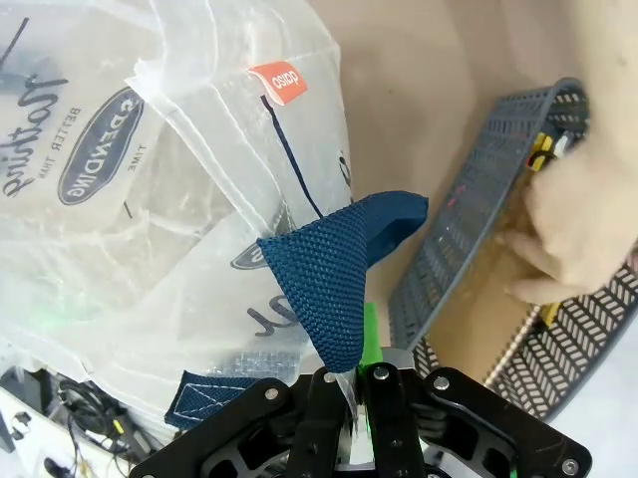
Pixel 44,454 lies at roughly 71 cm from the camera.
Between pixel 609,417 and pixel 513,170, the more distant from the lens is pixel 609,417.
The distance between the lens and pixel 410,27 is 30 cm.
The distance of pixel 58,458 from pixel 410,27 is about 126 cm.
